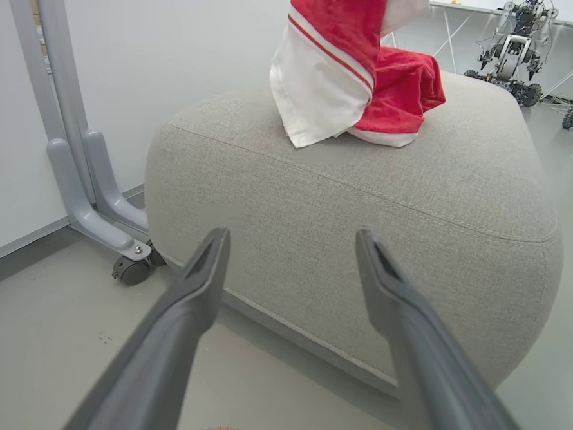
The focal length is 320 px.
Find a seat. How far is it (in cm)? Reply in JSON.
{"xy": [385, 212], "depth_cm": 31.4}
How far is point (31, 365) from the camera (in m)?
0.449
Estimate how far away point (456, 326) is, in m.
0.304
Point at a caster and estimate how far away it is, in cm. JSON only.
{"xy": [127, 269], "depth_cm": 57.7}
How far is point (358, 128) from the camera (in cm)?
34.6
